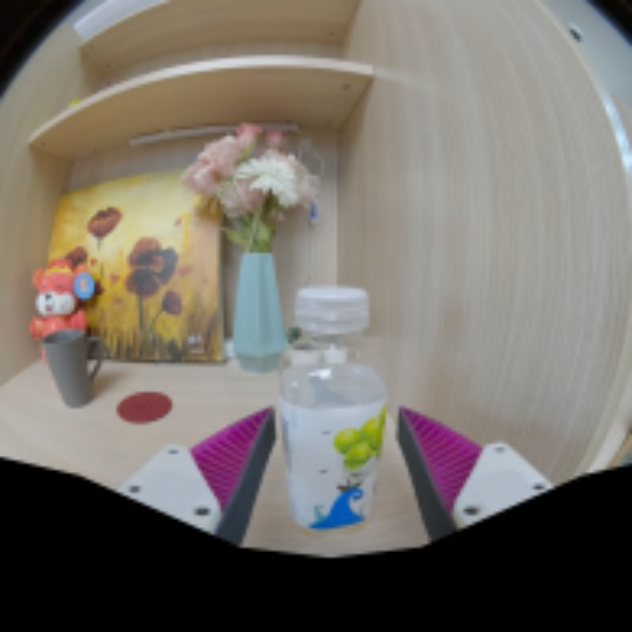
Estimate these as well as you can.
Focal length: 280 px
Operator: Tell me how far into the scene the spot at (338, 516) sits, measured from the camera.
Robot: approx. 0.16 meters
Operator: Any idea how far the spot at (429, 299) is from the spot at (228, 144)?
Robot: approx. 0.36 meters
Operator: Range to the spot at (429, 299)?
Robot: approx. 0.25 meters
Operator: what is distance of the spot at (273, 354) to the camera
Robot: approx. 0.47 meters
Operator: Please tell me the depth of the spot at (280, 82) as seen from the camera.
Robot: approx. 0.34 meters
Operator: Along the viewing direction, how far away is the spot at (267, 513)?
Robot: approx. 0.19 meters
